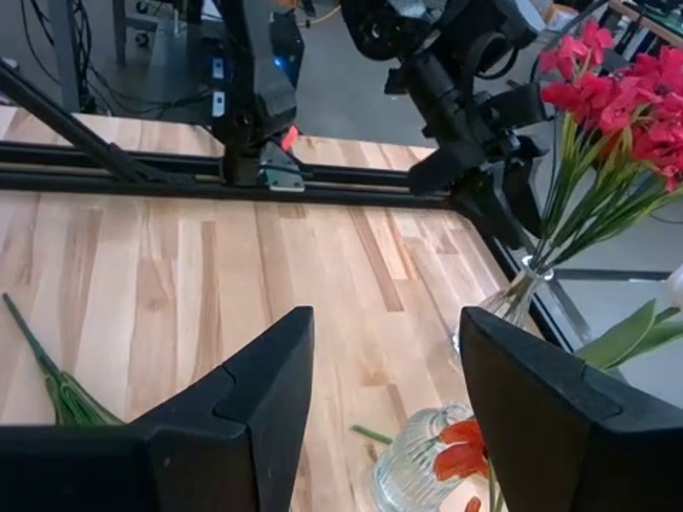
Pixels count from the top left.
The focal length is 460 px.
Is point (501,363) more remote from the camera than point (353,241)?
No
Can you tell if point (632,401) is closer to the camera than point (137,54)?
Yes
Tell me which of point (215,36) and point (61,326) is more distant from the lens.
Point (215,36)
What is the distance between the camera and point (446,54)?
42.1cm
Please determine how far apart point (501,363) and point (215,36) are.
302.6cm
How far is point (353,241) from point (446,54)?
29.2cm
